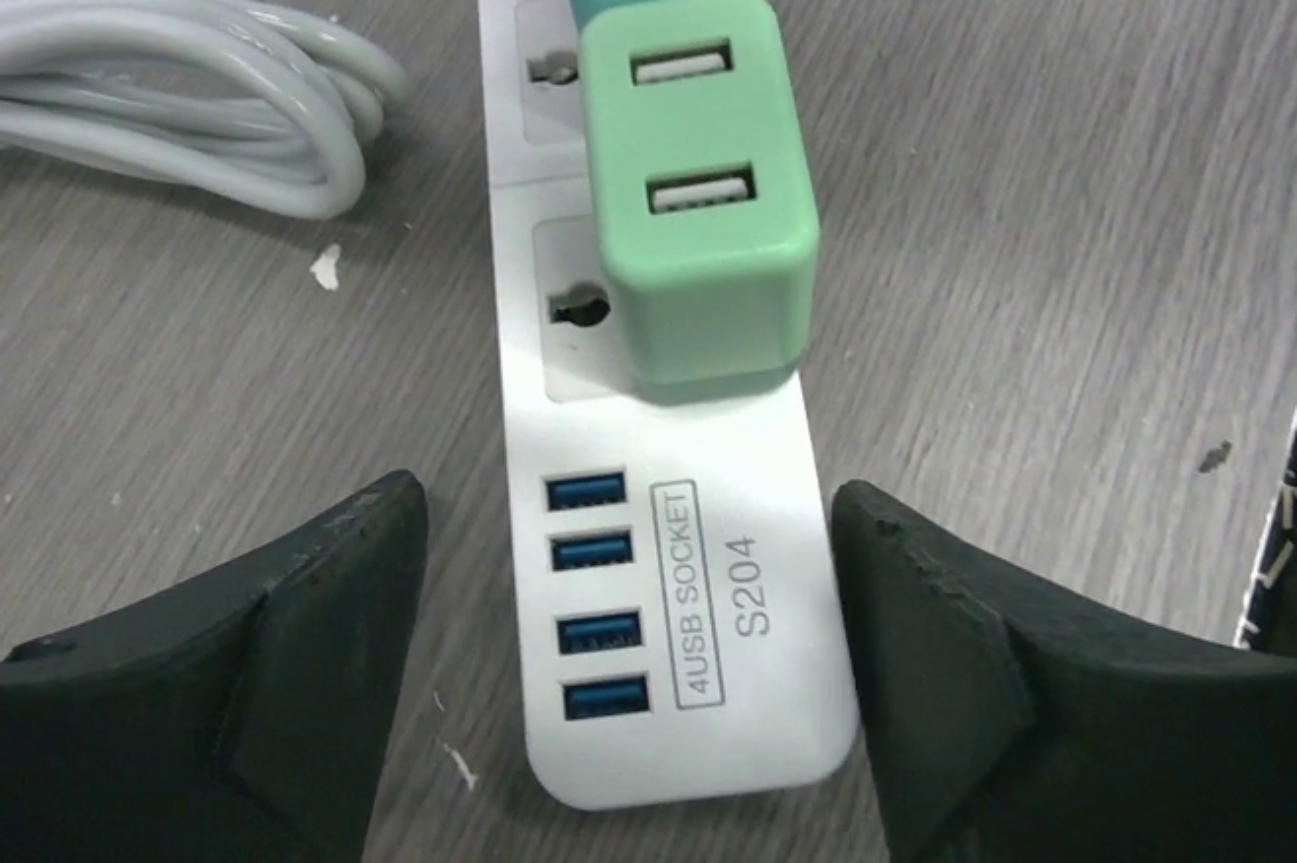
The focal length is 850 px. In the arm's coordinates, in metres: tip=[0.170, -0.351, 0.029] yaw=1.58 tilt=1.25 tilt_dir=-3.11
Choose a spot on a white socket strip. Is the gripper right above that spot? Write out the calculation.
White socket strip: at (686, 664)
Spot straight below the gripper: (628, 497)
Error right in the image ≈ 0.011 m
Error up in the image ≈ -0.029 m
Image right, in the arm's axes = (cos(yaw), sin(yaw)) = (cos(1.58), sin(1.58)) = (-0.009, 1.000)
Image up, in the arm's axes = (-sin(yaw), cos(yaw)) = (-1.000, -0.009)
Move = error right × image right + error up × image up = 0.011 × (-0.009, 1.000) + (-0.029) × (-1.000, -0.009) = (0.029, 0.011) m
Target = tip + move = (0.170, -0.351) + (0.029, 0.011) = (0.199, -0.340) m
Distance to move = √(0.029² + 0.011²) = 0.031 m
Lined up (within 0.02 m)? 0.031 ≥ 0.02, so no
